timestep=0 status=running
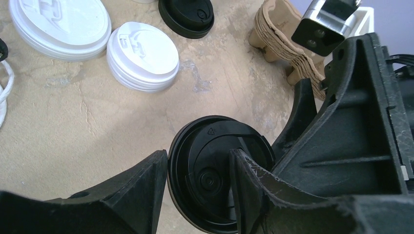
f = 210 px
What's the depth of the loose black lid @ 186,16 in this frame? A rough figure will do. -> 30 cm
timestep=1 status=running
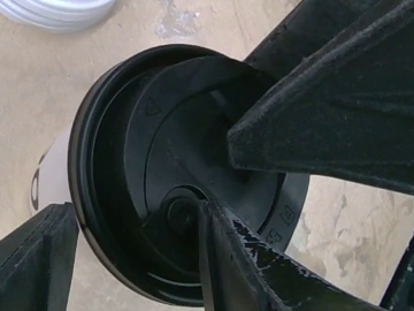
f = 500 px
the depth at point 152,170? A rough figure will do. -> 14 cm
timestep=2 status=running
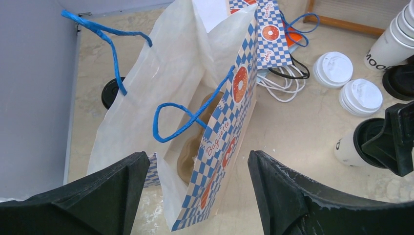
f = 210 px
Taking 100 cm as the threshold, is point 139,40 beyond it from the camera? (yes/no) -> no
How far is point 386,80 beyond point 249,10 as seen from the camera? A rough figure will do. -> 24 cm
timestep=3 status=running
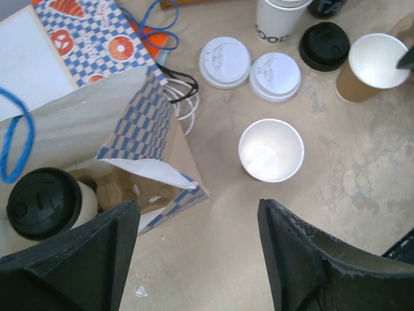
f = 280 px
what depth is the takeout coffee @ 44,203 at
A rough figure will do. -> 32 cm
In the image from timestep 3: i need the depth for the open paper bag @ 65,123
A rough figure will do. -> 27 cm
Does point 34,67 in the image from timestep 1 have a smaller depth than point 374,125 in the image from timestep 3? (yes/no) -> yes
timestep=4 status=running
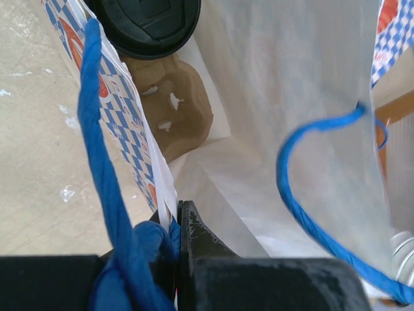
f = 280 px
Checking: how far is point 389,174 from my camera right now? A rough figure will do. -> 57 cm
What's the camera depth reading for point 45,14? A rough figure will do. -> 27 cm
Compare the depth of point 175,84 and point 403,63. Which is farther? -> point 403,63
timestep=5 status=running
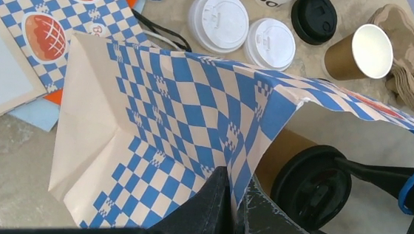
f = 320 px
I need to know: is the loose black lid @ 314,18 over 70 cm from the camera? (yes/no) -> no
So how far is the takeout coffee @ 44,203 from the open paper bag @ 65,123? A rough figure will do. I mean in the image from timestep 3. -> 11 cm
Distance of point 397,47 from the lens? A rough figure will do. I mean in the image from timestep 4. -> 43 cm
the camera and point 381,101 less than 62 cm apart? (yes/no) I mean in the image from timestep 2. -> yes
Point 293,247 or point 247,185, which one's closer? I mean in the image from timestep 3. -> point 293,247
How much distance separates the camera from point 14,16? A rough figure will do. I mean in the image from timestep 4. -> 26 cm
